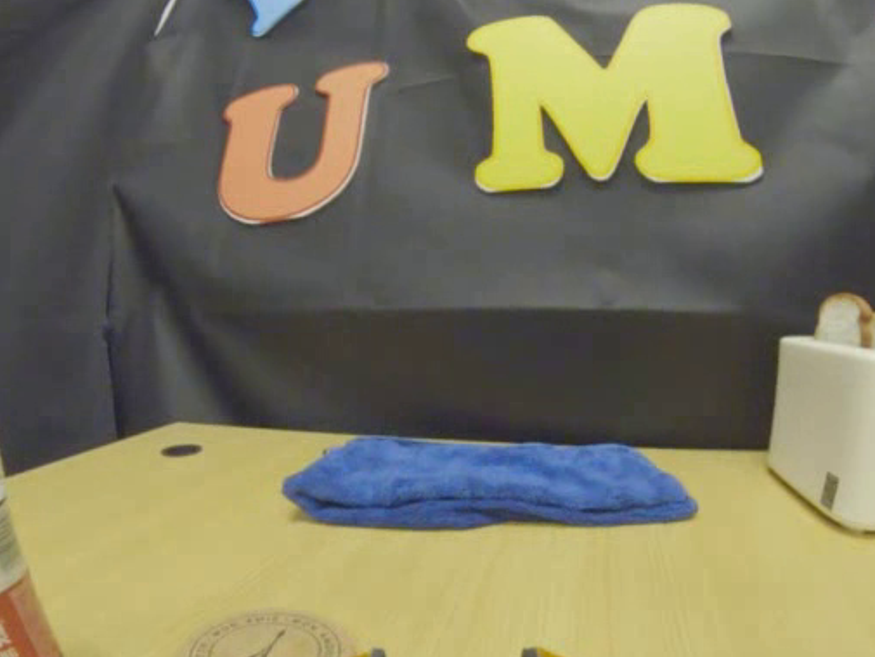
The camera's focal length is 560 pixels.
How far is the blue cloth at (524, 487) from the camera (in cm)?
50.8
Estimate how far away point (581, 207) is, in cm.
63.1
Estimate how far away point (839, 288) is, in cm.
52.1
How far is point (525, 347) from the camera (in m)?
0.68
